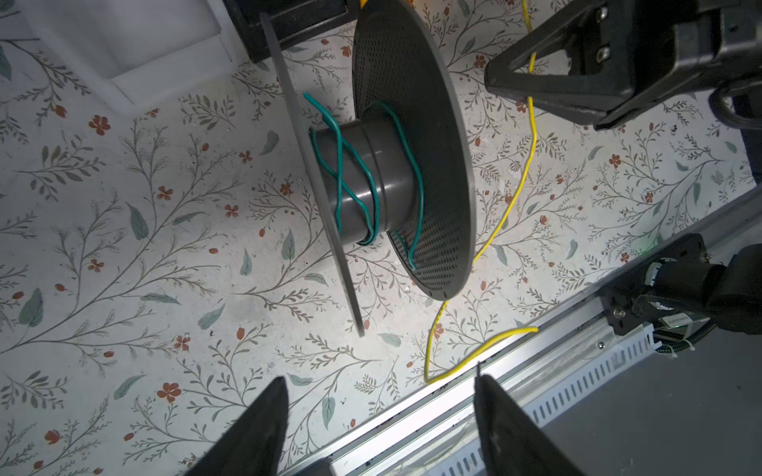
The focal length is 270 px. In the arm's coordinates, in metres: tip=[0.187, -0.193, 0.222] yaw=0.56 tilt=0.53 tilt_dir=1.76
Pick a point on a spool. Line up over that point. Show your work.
Spool: pixel (400, 76)
Where the gripper would land: (339, 291)
Gap right in the picture ≈ 0.023 m
Gap up in the picture ≈ 0.135 m
Picture right, in the arm's axes = (cos(yaw), sin(yaw)) = (cos(0.56), sin(0.56)) = (0.847, 0.531)
Picture up, in the arm's axes = (-sin(yaw), cos(yaw)) = (-0.531, 0.847)
Move = gap right * picture right + gap up * picture up = 0.023 * (0.847, 0.531) + 0.135 * (-0.531, 0.847) = (-0.052, 0.127) m
Target = tip + move = (0.187, -0.193) + (-0.052, 0.127) = (0.135, -0.066) m
Distance to move = sqrt((-0.052)^2 + 0.127^2) = 0.137 m
Lined up to begin with (within 0.02 m)? 0.137 >= 0.02, so no
